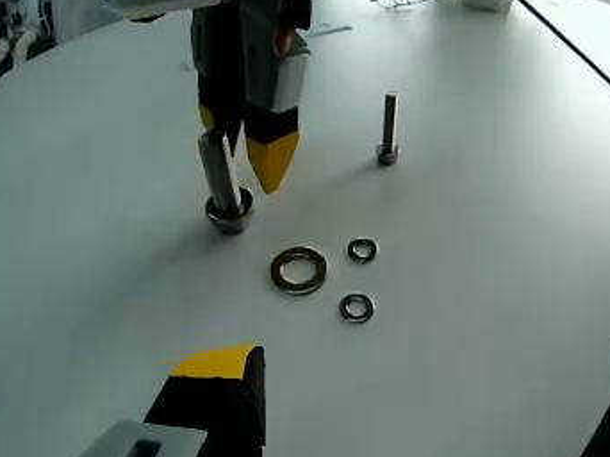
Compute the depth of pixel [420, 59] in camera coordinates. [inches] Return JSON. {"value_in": 18.7}
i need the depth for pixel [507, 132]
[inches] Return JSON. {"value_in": 12.8}
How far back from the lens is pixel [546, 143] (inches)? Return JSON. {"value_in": 12.2}
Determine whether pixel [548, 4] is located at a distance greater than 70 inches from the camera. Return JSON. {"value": false}
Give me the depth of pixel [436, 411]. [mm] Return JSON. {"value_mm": 161}
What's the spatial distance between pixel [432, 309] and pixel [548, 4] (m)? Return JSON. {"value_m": 1.182}
